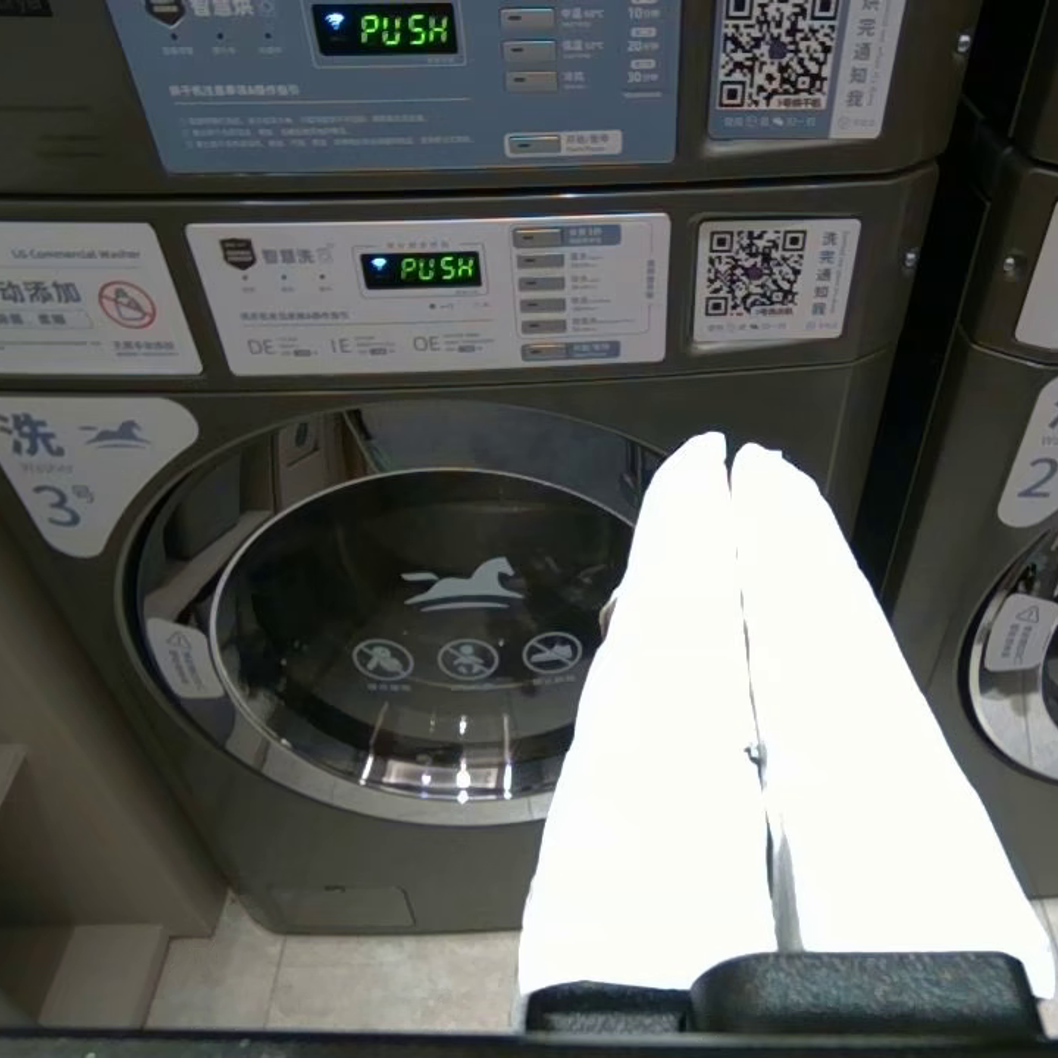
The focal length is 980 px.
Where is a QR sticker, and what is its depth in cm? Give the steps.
Location: (773, 56)
Edge pixels: (719, 53), (832, 56)
Apparent size = sqrt((832 - 719)^2 + (56 - 53)^2) = 113 px
Actual size: about 6.1 cm
Depth = focal length * actual size / apparent size = 980 * 6.1 / 113 = 52.9 cm
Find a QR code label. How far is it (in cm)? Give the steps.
Location: (773, 262)
Edge pixels: (697, 280), (851, 280)
Apparent size = 851 - 697 = 154 px
Actual size: about 10.0 cm
Depth = focal length * actual size / apparent size = 980 * 10.0 / 154 = 63.6 cm
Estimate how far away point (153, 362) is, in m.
0.610
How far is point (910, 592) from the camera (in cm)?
86.8
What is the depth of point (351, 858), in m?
1.085
